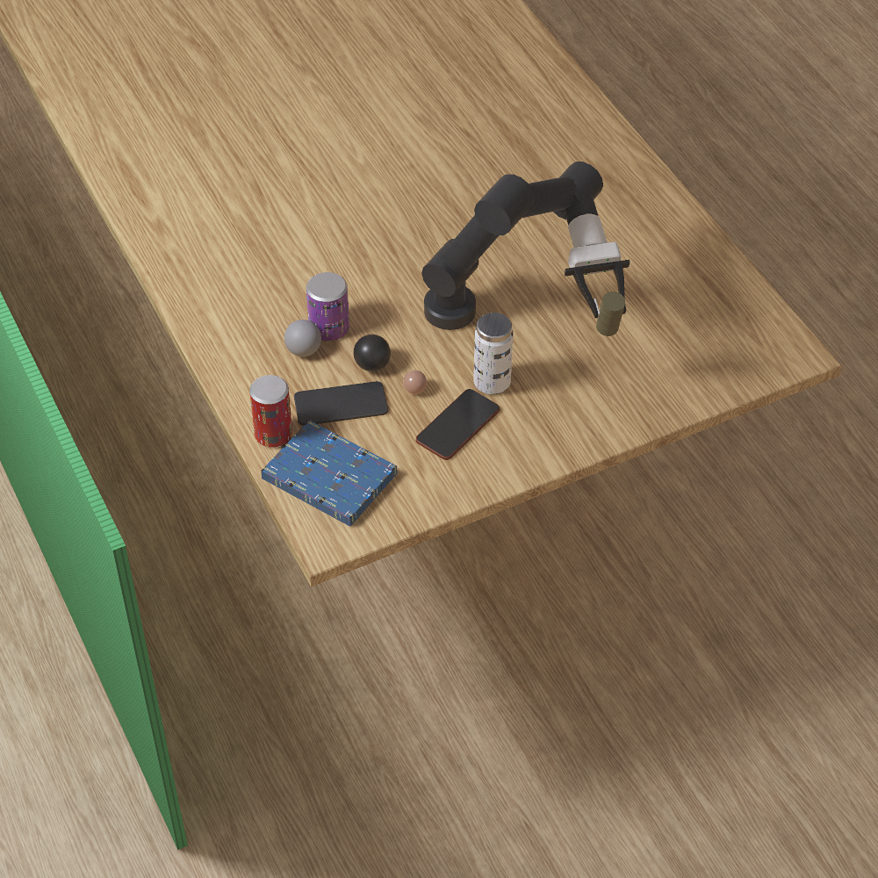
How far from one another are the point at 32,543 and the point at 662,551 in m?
1.321

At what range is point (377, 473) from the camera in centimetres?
313.4

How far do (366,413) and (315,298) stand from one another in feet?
0.750

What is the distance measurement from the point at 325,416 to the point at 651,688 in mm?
919

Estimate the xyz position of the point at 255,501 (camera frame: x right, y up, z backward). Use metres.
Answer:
(-0.391, -0.134, -3.957)

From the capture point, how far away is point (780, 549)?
3881mm

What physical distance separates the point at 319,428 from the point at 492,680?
2.463ft

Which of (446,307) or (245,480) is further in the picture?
(245,480)

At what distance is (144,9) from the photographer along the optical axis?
3.998 m

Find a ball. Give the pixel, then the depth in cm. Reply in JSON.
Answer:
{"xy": [371, 352], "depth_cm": 326.7}

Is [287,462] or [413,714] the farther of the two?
[413,714]

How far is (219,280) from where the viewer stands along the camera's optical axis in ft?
11.364

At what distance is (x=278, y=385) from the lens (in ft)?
10.271

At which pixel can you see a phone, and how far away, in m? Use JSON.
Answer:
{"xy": [457, 424], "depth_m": 3.225}

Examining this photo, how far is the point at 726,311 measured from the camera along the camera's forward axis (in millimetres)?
3418

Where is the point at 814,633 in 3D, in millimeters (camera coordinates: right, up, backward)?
(759, -393, -3744)

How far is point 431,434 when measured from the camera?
3.211m

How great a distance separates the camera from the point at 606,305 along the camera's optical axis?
3124mm

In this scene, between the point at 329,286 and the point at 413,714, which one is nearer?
the point at 329,286
